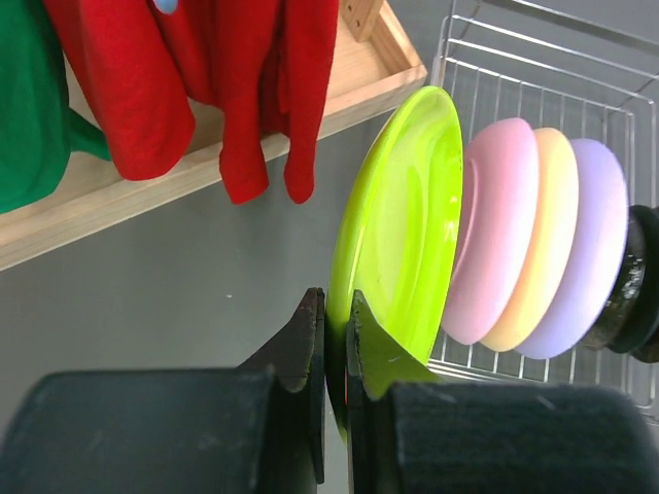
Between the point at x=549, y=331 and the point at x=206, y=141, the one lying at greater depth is the point at x=206, y=141.
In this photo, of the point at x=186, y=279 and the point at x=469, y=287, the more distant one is the point at x=186, y=279.
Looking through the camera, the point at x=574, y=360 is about 46.0 cm away.
